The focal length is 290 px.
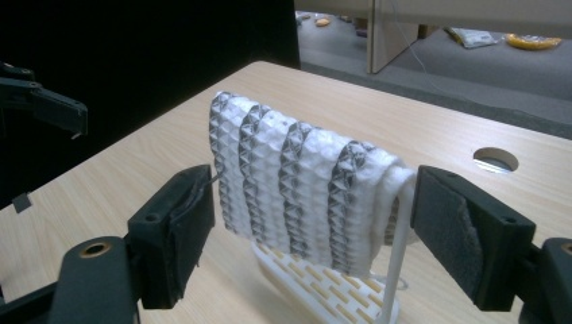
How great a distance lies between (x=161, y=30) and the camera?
1.170 metres

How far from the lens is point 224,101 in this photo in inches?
7.95

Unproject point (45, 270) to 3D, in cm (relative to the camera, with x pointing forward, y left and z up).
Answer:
(36.7, 30.3, -13.7)

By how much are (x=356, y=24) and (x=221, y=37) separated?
139.1 cm

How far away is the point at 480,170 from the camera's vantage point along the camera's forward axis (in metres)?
0.369

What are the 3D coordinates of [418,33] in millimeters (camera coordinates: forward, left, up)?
(2019, -924, 892)

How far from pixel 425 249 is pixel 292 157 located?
0.221 m

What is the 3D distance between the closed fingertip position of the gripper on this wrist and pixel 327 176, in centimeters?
4.1

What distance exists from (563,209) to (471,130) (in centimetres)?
15.1

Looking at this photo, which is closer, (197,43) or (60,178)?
(60,178)

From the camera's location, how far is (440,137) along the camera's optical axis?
0.425 meters

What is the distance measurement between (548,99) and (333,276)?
1688 millimetres

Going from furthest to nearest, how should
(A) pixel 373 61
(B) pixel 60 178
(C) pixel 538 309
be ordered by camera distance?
(A) pixel 373 61 → (B) pixel 60 178 → (C) pixel 538 309

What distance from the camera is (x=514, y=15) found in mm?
1250

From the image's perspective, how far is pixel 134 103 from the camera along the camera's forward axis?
3.914ft

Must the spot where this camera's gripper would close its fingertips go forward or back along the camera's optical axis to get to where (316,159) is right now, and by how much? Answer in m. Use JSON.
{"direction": "forward", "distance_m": 0.042}

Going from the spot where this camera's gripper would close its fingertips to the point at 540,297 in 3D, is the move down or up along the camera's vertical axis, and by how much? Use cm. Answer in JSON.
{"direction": "down", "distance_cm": 2.1}

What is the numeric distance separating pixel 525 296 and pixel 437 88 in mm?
1771

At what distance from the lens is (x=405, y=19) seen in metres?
1.535

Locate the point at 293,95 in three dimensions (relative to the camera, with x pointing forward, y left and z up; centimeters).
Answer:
(57.4, -1.6, 13.0)

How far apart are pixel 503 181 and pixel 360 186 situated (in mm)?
311

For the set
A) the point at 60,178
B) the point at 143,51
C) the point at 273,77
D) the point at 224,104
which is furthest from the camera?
the point at 143,51

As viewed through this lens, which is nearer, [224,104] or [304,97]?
[224,104]

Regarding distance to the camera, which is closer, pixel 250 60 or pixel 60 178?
pixel 60 178

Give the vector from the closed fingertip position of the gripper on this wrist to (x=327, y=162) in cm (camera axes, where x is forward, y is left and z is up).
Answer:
(3.8, -1.2, 0.6)

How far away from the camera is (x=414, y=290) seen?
278 millimetres

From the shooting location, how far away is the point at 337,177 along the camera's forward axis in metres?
0.148
